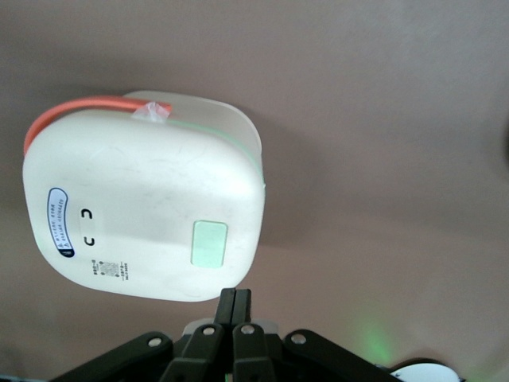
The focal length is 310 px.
<question>Check whether the pale green button measures more than 4.1 centimeters from side to side.
(A) No
(B) Yes</question>
<answer>(A)</answer>
<question>The pale green button — depth?
(A) 23.7 centimeters
(B) 12.2 centimeters
(C) 45.8 centimeters
(D) 88.7 centimeters</question>
<answer>(A)</answer>
